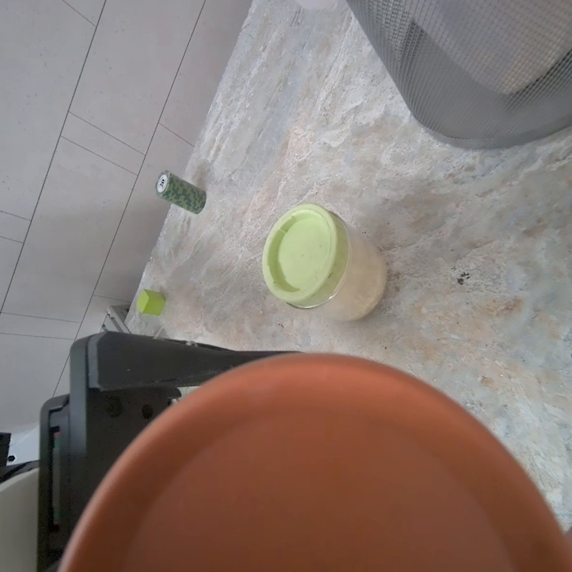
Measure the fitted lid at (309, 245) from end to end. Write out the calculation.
Actual span ≈ 7.8 cm
Opposite edges: (283, 300), (327, 211)
Span in pixels = sqrt((327 - 283)^2 + (300 - 211)^2) = 99 px
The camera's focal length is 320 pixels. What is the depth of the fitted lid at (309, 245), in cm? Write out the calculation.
Distance from the camera = focal length * actual span / span in pixels = 320 * 7.8 / 99 = 25.2 cm
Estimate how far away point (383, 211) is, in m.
0.354
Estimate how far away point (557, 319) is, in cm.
25.1
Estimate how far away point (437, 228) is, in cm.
31.6
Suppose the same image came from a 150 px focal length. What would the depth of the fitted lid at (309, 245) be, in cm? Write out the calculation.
Distance from the camera = focal length * actual span / span in pixels = 150 * 7.8 / 99 = 11.8 cm
